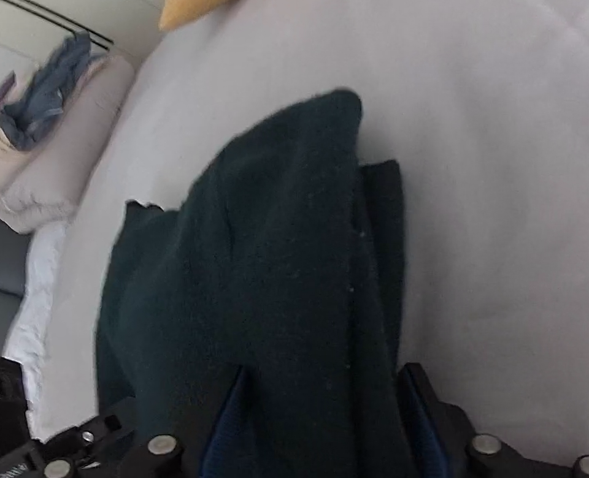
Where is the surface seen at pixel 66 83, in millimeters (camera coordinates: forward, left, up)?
(1012, 766, 534)

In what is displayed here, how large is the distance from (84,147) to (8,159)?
267 mm

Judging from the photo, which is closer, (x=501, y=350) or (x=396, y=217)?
(x=501, y=350)

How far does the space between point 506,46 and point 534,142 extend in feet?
0.178

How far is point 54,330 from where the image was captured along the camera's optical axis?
81.5cm

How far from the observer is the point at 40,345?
0.916 m

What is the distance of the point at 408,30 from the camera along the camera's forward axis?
17.8 centimetres

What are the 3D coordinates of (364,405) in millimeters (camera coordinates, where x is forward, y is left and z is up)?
(90, -18, -43)

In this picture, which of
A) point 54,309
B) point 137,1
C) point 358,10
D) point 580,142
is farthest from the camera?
point 137,1

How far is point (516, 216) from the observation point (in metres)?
0.103

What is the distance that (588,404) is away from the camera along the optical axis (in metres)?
0.067

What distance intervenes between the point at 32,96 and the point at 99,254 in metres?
0.790

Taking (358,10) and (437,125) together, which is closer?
(437,125)

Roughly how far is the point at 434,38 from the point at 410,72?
0.081 feet

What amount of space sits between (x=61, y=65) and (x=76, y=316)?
37.01 inches

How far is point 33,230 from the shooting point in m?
1.238

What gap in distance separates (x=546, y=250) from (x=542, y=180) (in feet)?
0.079

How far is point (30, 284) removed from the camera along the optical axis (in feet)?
3.658

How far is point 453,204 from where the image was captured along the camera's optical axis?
0.123 metres

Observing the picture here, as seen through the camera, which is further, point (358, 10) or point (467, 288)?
point (358, 10)

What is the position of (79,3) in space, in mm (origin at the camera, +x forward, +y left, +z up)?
(1527, 1208, 1324)

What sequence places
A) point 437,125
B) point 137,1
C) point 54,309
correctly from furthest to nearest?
point 137,1 → point 54,309 → point 437,125

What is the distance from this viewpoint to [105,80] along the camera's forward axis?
3.757 ft
